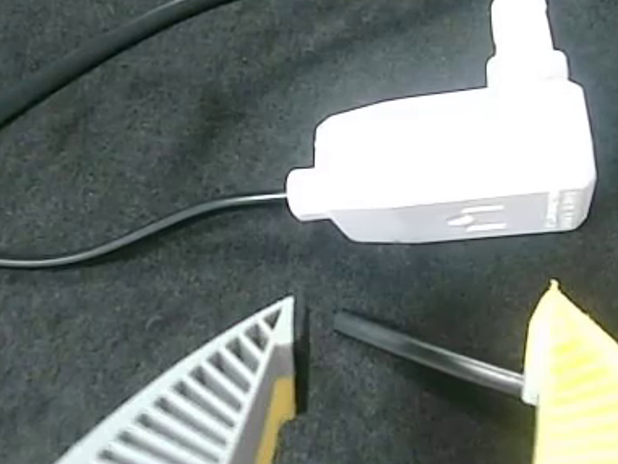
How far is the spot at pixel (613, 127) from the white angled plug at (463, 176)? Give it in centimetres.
4.4 centimetres
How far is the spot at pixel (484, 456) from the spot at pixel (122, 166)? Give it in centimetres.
11.0 centimetres
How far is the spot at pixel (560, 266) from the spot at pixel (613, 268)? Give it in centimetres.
1.0 centimetres
